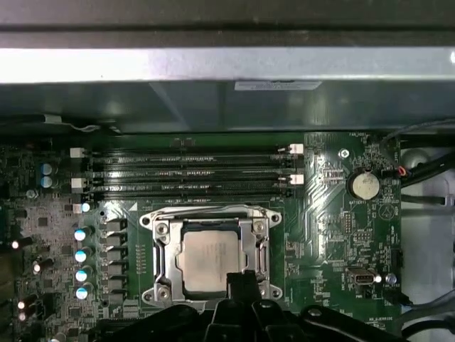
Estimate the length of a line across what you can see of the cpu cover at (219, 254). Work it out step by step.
True size ≈ 8.2 cm
Opposite edges: (154, 257), (269, 253)
Apparent size = √((269 − 154)² + (257 − 253)²) = 115 px
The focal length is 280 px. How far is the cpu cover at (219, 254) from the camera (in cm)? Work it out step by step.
Depth = focal length × true size ÷ apparent size = 280 × 8.2 ÷ 115 = 20.0 cm
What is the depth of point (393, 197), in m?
0.21
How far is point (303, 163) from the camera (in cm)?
19.2
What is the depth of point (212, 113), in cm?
14.5
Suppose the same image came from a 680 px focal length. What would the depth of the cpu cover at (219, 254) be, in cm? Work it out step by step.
Depth = focal length × true size ÷ apparent size = 680 × 8.2 ÷ 115 = 48.5 cm
